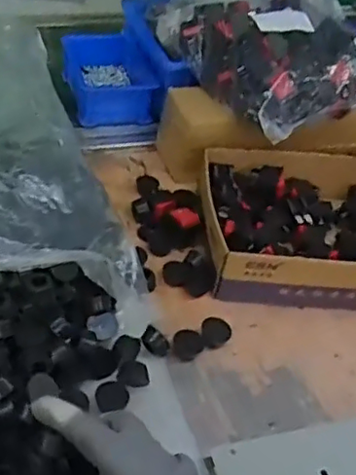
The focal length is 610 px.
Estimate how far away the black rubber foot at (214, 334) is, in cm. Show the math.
Edge pixels: (215, 317), (215, 349)
Physical size ≈ 2.7 cm
Apparent size = 349 - 317 = 32 px
Distance = focal length · physical size / apparent size = 610 · 2.7 / 32 = 51.5 cm
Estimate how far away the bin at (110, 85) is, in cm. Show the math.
Edge pixels: (64, 80), (159, 80)
Physical size ≈ 12.1 cm
Apparent size = 159 - 64 = 95 px
Distance = focal length · physical size / apparent size = 610 · 12.1 / 95 = 77.7 cm
